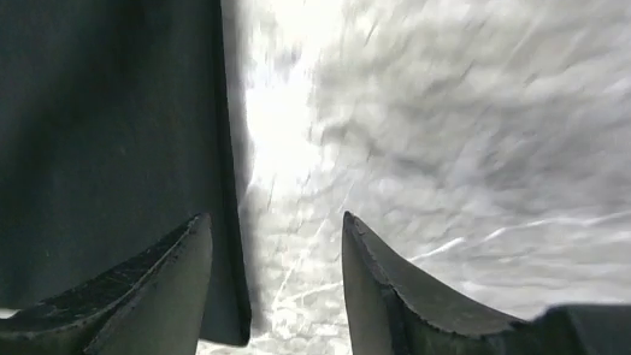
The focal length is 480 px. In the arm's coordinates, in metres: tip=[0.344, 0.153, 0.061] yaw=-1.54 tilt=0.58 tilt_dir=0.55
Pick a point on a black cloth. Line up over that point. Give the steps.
Black cloth: pixel (63, 136)
Where the gripper would land: (315, 171)
Gap right in the image ≈ -0.114 m
Gap up in the image ≈ 0.007 m
Image right, in the arm's axes = (cos(yaw), sin(yaw)) = (cos(-1.54), sin(-1.54)) = (0.031, -1.000)
Image up, in the arm's axes = (-sin(yaw), cos(yaw)) = (1.000, 0.031)
Move = gap right × image right + gap up × image up = -0.114 × (0.031, -1.000) + 0.007 × (1.000, 0.031) = (0.003, 0.114) m
Target = tip + move = (0.344, 0.153) + (0.003, 0.114) = (0.347, 0.267) m
Distance to move = √(0.003² + 0.114²) = 0.114 m
Lined up before the move (within 0.02 m)? 0.114 ≥ 0.02, so no
